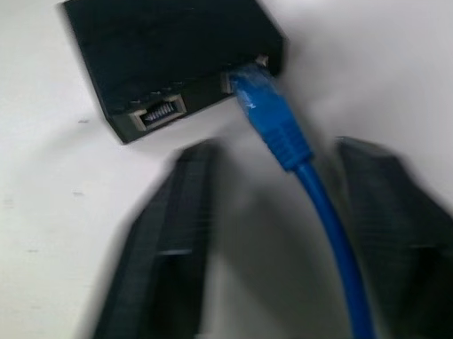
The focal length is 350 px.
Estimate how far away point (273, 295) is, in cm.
8.8
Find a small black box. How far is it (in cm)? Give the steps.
Position in the image: (161, 35)
Endpoints: (90, 74), (262, 9)
Size in pixels = sqrt((262 - 90)^2 + (74 - 9)^2) = 184 px
True size ≈ 5.3 cm
Depth = focal length * true size / size in pixels = 350 * 5.3 / 184 = 10.1 cm
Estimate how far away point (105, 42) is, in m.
0.100
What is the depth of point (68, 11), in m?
0.104
